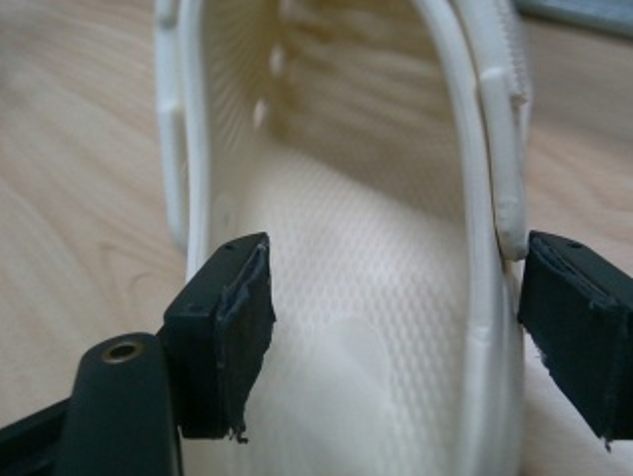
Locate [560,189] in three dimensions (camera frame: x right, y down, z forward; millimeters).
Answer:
(89, -18, 150)

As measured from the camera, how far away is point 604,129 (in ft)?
0.508

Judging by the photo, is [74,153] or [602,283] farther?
[74,153]

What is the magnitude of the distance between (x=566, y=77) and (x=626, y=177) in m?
0.054

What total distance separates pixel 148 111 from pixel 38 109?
0.093 meters

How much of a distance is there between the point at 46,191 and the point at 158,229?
87 mm

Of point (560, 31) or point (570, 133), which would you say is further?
point (560, 31)

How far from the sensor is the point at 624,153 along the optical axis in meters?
0.148

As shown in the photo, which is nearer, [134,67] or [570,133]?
[570,133]

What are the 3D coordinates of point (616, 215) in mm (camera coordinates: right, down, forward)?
(103, -8, 139)

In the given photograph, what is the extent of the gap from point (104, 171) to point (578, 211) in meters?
0.227

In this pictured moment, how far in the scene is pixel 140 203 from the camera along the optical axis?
220mm

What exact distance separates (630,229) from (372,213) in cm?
8.7

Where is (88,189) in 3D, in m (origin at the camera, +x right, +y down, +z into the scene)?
(-0.118, -0.026, 0.239)

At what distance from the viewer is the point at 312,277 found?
0.134 metres

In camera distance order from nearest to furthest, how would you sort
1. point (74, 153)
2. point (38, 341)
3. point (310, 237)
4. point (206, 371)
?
point (206, 371)
point (310, 237)
point (38, 341)
point (74, 153)

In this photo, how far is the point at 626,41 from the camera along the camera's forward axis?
6.68 inches

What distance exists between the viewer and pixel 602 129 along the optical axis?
15.5 cm

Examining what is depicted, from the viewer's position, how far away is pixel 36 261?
22.6 centimetres

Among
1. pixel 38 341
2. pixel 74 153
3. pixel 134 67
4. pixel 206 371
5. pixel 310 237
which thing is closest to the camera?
pixel 206 371

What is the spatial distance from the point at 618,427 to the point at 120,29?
0.351 meters

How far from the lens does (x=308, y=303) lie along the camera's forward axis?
0.423ft

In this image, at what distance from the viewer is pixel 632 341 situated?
0.193 feet
